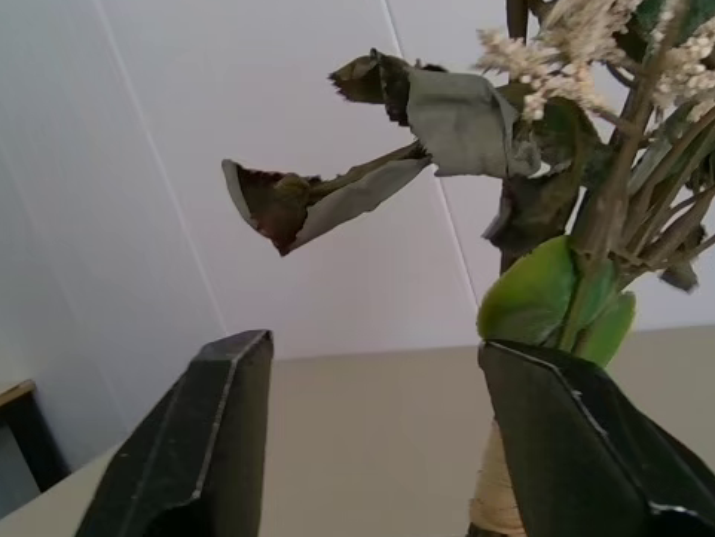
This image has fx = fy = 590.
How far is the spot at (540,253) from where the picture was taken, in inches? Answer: 5.1
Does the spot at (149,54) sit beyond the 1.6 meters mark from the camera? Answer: No
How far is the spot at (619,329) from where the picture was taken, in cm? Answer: 13.8
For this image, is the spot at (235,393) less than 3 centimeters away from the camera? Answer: No
